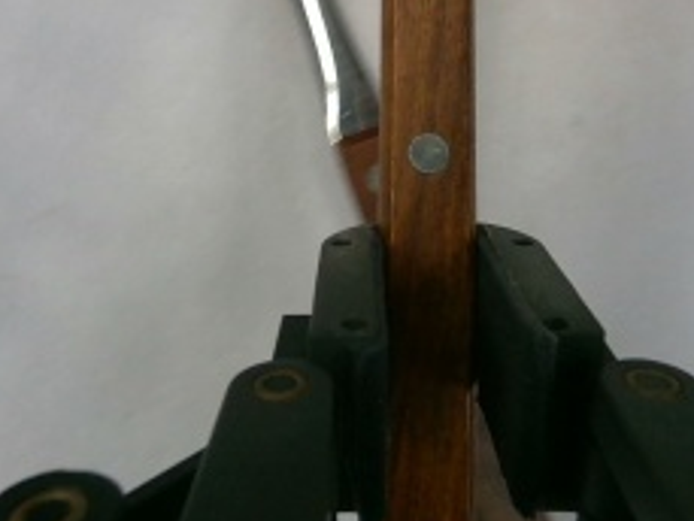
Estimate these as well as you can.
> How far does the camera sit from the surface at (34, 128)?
5.5 in.
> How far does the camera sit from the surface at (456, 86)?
3.2 in.
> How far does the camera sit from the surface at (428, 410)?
3.5 in.
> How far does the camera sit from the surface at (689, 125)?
5.6 in.
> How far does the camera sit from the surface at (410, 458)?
3.5 in.
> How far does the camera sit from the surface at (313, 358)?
2.8 in.
